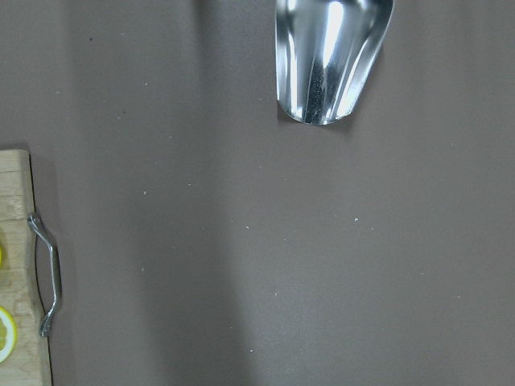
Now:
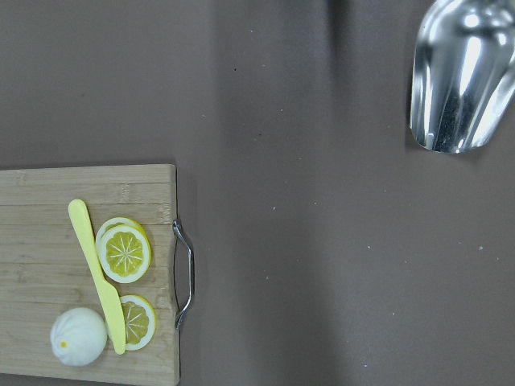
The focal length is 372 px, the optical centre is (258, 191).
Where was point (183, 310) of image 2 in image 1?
[48, 315]
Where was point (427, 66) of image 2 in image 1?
[290, 35]
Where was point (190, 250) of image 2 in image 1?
[51, 246]
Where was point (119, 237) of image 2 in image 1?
out of view
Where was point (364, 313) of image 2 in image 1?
[247, 296]
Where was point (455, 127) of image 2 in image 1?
[323, 97]
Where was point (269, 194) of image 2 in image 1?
[138, 177]
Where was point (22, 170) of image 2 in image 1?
out of view
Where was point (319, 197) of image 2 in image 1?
[193, 178]
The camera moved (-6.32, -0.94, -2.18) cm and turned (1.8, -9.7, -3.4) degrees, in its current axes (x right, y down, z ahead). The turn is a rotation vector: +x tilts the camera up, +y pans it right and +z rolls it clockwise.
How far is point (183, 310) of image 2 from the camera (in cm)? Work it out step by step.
In image 1: (48, 315)
Lens distortion: small
With the camera's turn undone = (48, 315) rotated by (-1.8, 9.7, 3.4) degrees = (116, 308)
Disparity in x = 116 - 183 = -67 px
Pixels from centre = 116 - 258 = -142 px
Depth = (focal length * move right - pixels from centre * move ahead) / disparity = (372 * (-6.32) - (-142) * (-2.18)) / (-67) = (-2351.04 - 309.56) / (-67) = -2660.6 / (-67) = 39.7 cm
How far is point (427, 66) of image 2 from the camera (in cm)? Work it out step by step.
In image 1: (290, 35)
Lens distortion: small
With the camera's turn undone = (290, 35) rotated by (-1.8, 9.7, 3.4) degrees = (363, 48)
Disparity in x = 363 - 427 = -64 px
Pixels from centre = 363 - 258 = 105 px
Depth = (focal length * move right - pixels from centre * move ahead) / disparity = (372 * (-6.32) - 105 * (-2.18)) / (-64) = (-2351.04 - (-228.9)) / (-64) = -2122.14 / (-64) = 33.2 cm
